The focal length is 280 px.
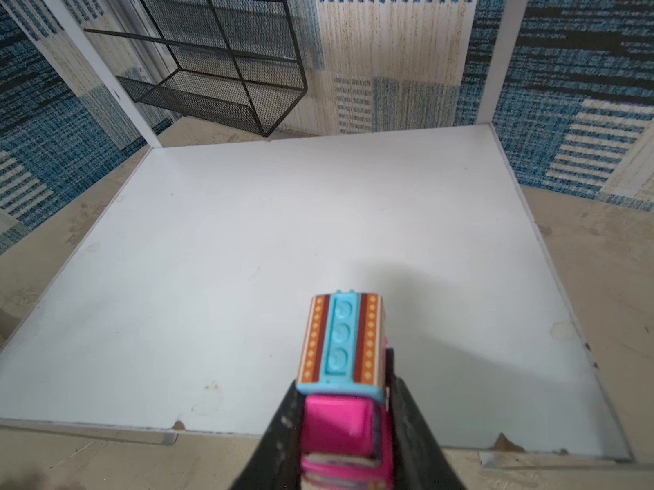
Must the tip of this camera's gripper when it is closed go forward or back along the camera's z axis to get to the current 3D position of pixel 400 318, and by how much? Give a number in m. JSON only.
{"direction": "forward", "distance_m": 0.036}

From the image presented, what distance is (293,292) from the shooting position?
151mm

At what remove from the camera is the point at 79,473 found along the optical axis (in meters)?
0.275

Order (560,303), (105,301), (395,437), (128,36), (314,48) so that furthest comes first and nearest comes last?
(128,36)
(314,48)
(105,301)
(560,303)
(395,437)

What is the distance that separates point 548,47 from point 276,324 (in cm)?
39.2

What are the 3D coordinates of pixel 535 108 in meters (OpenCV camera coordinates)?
(0.266, -0.163, 0.330)

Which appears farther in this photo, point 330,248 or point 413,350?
point 330,248

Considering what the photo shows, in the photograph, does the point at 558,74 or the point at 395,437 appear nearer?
the point at 395,437

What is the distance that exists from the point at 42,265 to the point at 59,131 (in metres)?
0.258

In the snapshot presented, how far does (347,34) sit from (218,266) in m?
0.379

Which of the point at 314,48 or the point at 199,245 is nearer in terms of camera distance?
the point at 199,245

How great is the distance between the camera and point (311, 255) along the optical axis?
6.39 inches

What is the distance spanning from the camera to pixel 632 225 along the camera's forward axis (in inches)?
12.07

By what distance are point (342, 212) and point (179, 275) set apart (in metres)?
0.104

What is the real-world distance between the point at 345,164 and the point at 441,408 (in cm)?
15.5

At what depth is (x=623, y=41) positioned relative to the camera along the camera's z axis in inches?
9.95

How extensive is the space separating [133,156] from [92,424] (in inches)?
23.25

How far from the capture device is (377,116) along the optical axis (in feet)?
1.484

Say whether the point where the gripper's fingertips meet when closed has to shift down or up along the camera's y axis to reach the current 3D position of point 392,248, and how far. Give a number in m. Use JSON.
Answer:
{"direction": "up", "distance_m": 0.047}

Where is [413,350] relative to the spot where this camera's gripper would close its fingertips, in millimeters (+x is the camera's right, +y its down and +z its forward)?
(33, -5, 27)

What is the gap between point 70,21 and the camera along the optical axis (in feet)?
0.630

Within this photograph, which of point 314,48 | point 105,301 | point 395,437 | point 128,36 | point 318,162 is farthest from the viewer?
point 128,36

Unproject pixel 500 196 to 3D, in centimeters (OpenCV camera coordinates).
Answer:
(10.7, -2.8, 16.2)

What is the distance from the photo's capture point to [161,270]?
0.176 m

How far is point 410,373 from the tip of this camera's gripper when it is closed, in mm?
37

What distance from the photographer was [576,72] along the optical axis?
288mm

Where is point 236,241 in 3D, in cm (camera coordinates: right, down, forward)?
(-5.6, -0.2, 17.9)
